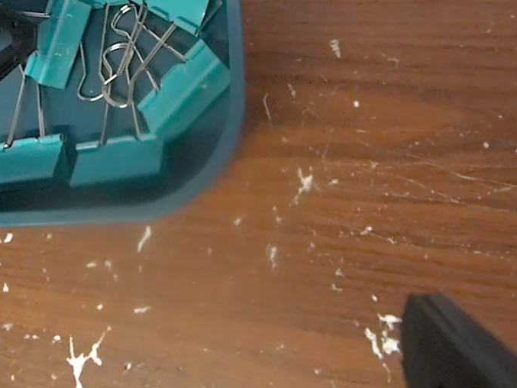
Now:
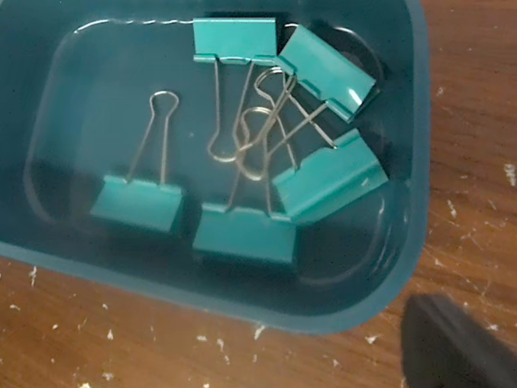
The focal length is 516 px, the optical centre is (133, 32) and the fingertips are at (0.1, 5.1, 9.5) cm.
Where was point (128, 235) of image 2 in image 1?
[13, 188]
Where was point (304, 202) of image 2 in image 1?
[163, 116]
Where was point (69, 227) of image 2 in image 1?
out of view
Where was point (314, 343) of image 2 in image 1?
[189, 239]
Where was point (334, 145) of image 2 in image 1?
[185, 59]
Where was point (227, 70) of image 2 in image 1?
[85, 17]
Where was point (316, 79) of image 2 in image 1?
[163, 3]
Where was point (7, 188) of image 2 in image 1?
out of view
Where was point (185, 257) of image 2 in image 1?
[66, 190]
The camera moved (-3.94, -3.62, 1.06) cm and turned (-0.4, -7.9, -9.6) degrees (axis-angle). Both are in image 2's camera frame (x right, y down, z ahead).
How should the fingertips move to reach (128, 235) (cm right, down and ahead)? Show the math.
Match in image 1: (13, 188)
Lens distortion: small
With the camera's turn undone = (13, 188) rotated by (0.4, 7.9, 9.6) degrees = (63, 164)
Shift in y = 164 - 235 = -71 px
Pixels from centre = 164 - 32 = 132 px
Depth = (focal length * move down - pixels from centre * move ahead) / shift = (516 * (-3.62) - 132 * 1.06) / (-71) = (-1867.92 - 139.92) / (-71) = -2007.84 / (-71) = 28.3 cm
Right of the camera ~ -0.3 cm
Down from the camera ~ 10.4 cm
From the fingertips = (right, down, depth) - fingertips = (-0.3, 10.4, 28.3) - (0.1, 5.1, 9.5) = (-0.4, 5.3, 18.8) cm
If I closed now, would that point be between the fingertips? no
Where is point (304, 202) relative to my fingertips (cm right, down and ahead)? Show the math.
Match in image 1: (163, 116)
Lens distortion: small
With the camera's turn undone = (163, 116) rotated by (0.4, 7.9, 9.6) degrees = (221, 124)
Shift in x = 221 - 304 = -83 px
Pixels from centre = 221 - 133 = 88 px
Depth = (focal length * move right - pixels from centre * move ahead) / shift = (516 * (-3.94) - 88 * 1.06) / (-83) = (-2033.04 - 93.28) / (-83) = -2126.32 / (-83) = 25.6 cm
Right of the camera ~ 8.4 cm
Down from the camera ~ 7.9 cm
From the fingertips = (right, down, depth) - fingertips = (8.4, 7.9, 25.6) - (0.1, 5.1, 9.5) = (8.3, 2.8, 16.1) cm
If I closed now, would that point be between the fingertips? no
